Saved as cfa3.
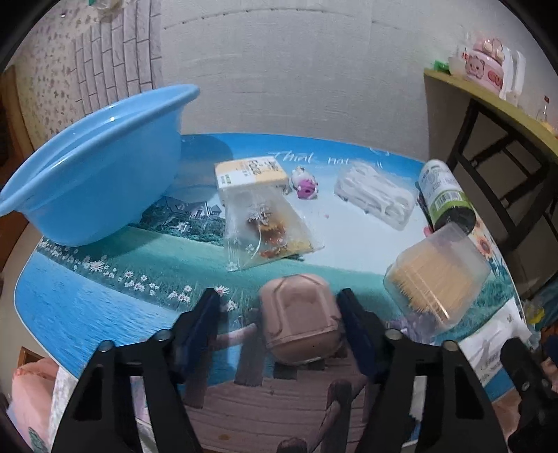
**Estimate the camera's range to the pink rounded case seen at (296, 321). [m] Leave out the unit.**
0.093

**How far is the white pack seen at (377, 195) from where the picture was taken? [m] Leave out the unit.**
0.183

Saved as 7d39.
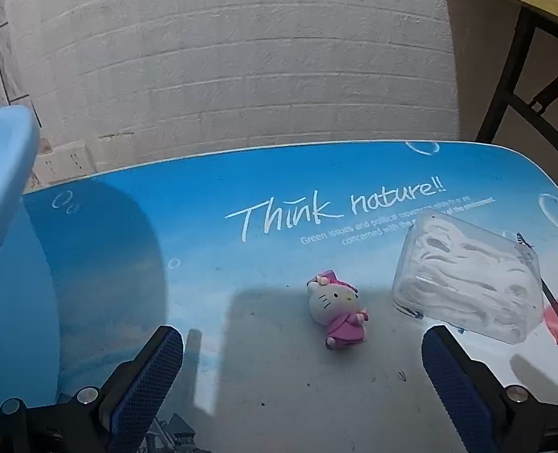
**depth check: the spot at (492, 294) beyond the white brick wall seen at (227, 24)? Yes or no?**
no

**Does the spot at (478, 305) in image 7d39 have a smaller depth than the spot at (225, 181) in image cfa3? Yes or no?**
yes

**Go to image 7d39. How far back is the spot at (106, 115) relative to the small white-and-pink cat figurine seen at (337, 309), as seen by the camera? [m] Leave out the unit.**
0.467

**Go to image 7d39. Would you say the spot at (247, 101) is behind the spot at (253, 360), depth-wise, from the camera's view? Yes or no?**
yes

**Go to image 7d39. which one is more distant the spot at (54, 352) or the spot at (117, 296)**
spot at (117, 296)

